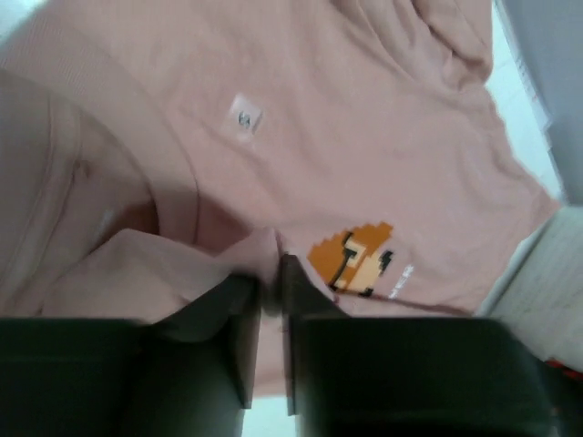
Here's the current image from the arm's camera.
lens-to-surface at (549, 35) distance:
0.32 metres
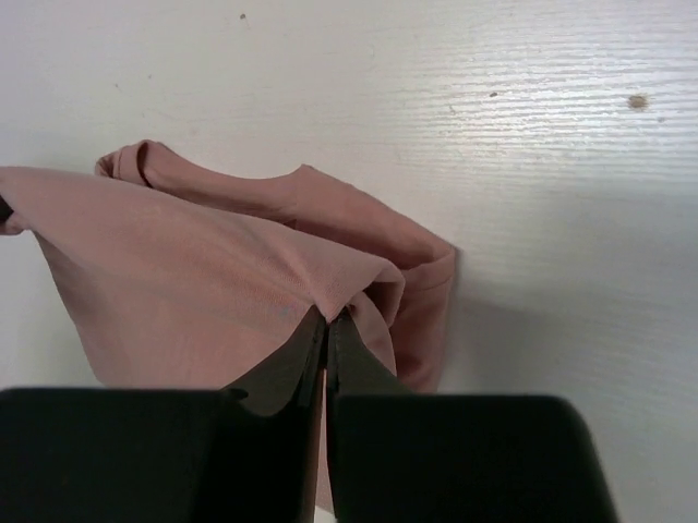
lens-to-surface at (458, 222) distance:
0.20 metres
